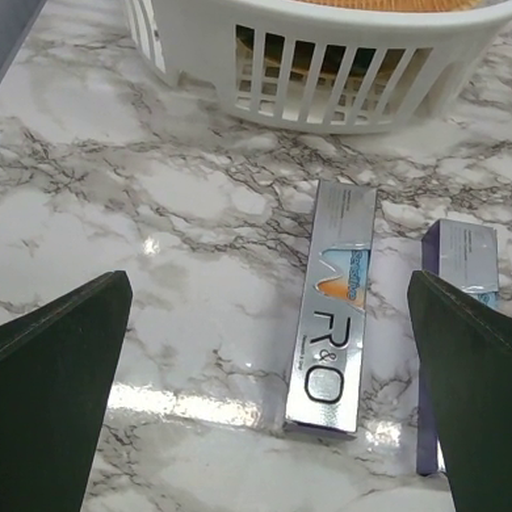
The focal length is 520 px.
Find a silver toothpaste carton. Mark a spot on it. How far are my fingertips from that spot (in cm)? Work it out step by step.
Where the fingertips would meet: at (263, 283), depth ≈ 14.9 cm
Silver toothpaste carton: at (324, 386), depth ≈ 33.5 cm
Ahead = object depth − fingertip depth = 33.5 − 14.9 = 18.6 cm
Right of the fingertips ≈ 3.2 cm
Down from the fingertips ≈ 9.1 cm
Straight-line distance = √(ahead² + right² + down²) = √(18.6² + 3.2² + 9.1²) = 21.0 cm
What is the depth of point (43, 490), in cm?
9.8
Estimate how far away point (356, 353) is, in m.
0.35
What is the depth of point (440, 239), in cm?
40.0
